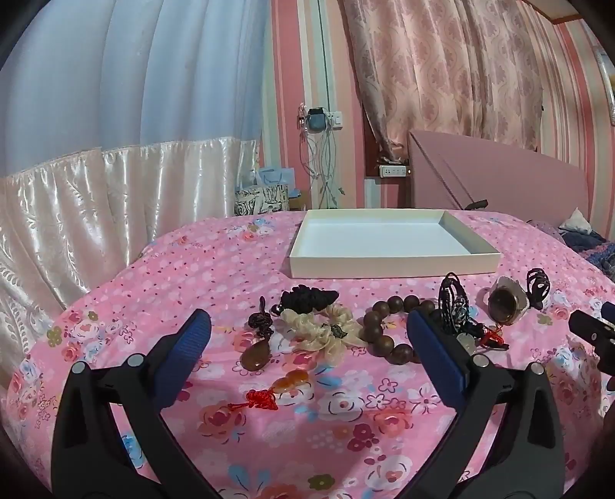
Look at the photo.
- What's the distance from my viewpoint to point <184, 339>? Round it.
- Approx. 8 cm
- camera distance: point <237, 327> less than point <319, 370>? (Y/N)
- N
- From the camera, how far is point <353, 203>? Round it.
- Approx. 126 cm
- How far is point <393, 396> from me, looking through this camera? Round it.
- Approx. 15 cm
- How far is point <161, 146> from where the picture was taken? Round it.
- Approx. 47 cm
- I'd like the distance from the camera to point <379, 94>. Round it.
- Approx. 96 cm
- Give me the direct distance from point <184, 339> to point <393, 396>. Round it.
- Approx. 15 cm
